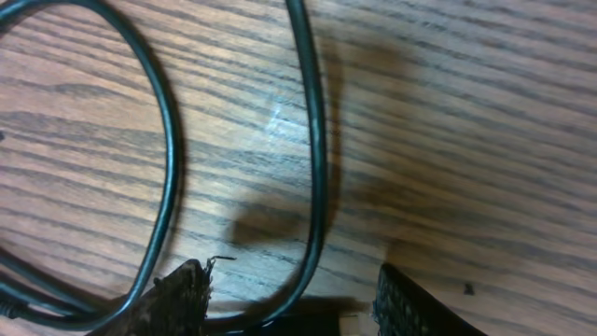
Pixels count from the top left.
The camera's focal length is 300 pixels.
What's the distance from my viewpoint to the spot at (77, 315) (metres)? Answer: Estimated at 0.132 m.
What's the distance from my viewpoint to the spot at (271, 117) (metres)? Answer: Estimated at 0.097 m.
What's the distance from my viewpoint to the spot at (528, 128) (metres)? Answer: Estimated at 0.084 m.
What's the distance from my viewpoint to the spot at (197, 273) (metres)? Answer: Estimated at 0.084 m.
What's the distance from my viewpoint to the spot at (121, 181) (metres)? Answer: Estimated at 0.113 m.
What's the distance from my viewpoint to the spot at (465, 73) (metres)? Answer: Estimated at 0.084 m.
